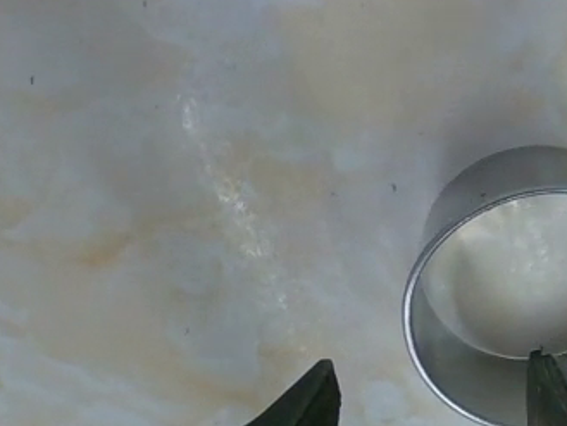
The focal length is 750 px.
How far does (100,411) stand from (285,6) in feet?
0.45

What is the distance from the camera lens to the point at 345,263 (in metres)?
0.21

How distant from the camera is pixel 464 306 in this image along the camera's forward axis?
0.21 metres

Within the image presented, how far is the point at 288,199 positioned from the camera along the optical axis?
0.21 meters

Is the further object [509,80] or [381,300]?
[381,300]

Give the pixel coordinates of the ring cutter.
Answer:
(552, 287)

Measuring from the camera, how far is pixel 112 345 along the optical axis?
0.768 ft

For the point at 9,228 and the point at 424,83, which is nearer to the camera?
the point at 424,83

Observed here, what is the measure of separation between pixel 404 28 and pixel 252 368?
0.11m

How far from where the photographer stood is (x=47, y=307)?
0.23 metres

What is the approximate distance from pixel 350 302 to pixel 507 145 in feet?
0.21

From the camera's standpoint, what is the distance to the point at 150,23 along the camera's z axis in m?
0.20

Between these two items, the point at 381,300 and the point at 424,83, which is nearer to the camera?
the point at 424,83

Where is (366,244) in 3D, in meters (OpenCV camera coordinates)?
(0.023, 0.009, 0.207)

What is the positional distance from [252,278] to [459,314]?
2.36 inches

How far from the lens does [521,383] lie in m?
0.20

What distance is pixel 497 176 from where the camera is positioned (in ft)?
0.59

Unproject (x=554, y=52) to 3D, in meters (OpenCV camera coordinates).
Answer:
(0.067, -0.040, 0.178)
